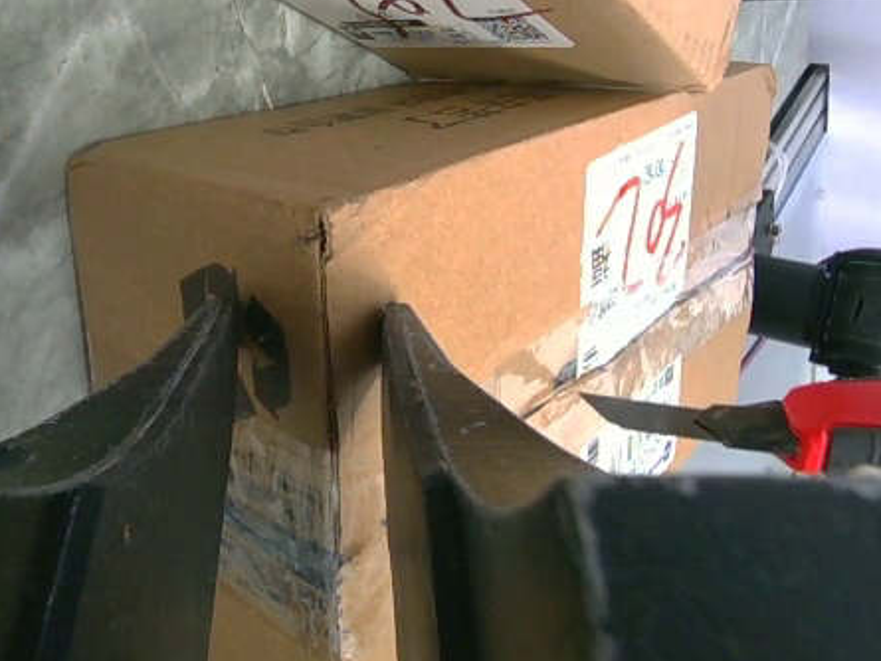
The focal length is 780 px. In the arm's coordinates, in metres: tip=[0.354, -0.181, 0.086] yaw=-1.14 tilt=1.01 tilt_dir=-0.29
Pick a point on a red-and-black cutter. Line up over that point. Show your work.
Red-and-black cutter: at (828, 428)
Where the gripper would land: (309, 318)
Gap right in the image ≈ 0.100 m
Gap up in the image ≈ -0.034 m
Image right, in the arm's axes = (cos(yaw), sin(yaw)) = (cos(-1.14), sin(-1.14)) = (0.418, -0.909)
Image up, in the arm's axes = (-sin(yaw), cos(yaw)) = (0.909, 0.418)
Move = gap right · image right + gap up · image up = 0.100 · (0.418, -0.909) + (-0.034) · (0.909, 0.418) = (0.011, -0.105) m
New position = tip + move = (0.354, -0.181) + (0.011, -0.105) = (0.365, -0.286) m
Length of the move = √(0.011² + (-0.105)²) = 0.106 m
Lined up before the move (within 0.02 m)? 0.106 ≥ 0.02, so no
